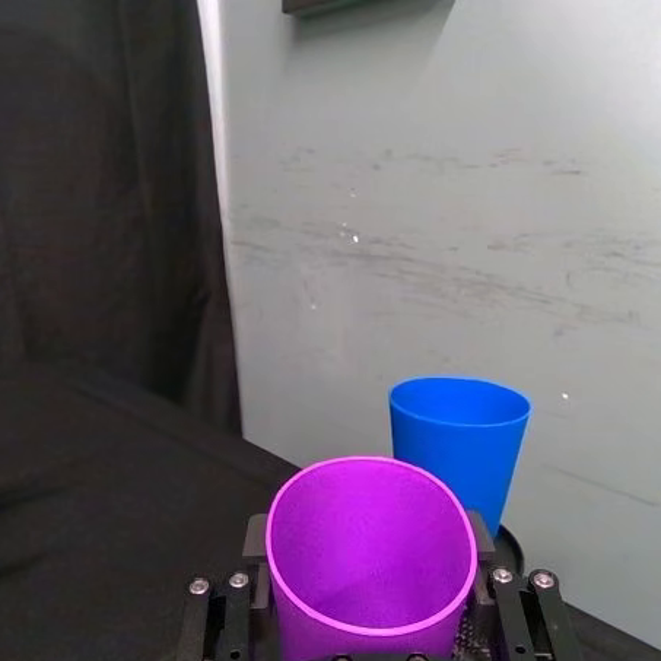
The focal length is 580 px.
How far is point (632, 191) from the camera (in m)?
0.540
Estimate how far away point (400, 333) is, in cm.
78.5
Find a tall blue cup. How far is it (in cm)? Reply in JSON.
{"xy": [458, 426], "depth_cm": 23.3}
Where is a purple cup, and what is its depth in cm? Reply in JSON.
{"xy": [371, 546], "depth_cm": 16.9}
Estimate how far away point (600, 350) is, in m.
0.594
